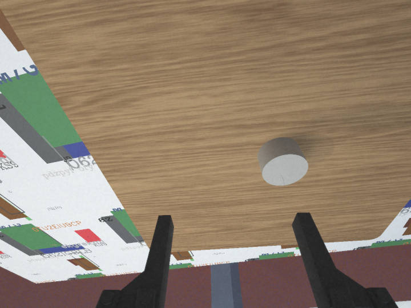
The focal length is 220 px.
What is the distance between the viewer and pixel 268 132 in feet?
0.586

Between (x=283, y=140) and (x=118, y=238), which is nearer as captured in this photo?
(x=283, y=140)

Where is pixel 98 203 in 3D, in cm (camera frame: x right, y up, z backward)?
(-11.8, -5.5, -24.2)

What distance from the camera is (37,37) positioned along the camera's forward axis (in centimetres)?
13.2

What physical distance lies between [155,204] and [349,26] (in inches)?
8.82

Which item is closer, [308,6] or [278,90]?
[308,6]

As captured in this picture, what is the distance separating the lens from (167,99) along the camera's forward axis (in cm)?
15.9

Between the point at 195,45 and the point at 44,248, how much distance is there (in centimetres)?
34.6

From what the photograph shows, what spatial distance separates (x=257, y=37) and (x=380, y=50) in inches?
3.09

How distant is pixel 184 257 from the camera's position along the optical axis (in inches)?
13.13

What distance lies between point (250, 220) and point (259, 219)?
11 mm

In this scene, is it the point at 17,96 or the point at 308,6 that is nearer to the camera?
the point at 308,6

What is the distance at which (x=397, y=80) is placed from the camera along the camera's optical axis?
0.151 metres

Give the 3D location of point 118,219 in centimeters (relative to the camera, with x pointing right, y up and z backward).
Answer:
(-10.5, -8.0, -26.4)

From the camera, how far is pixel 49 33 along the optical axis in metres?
0.130

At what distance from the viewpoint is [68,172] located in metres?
0.210

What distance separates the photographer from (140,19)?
126mm
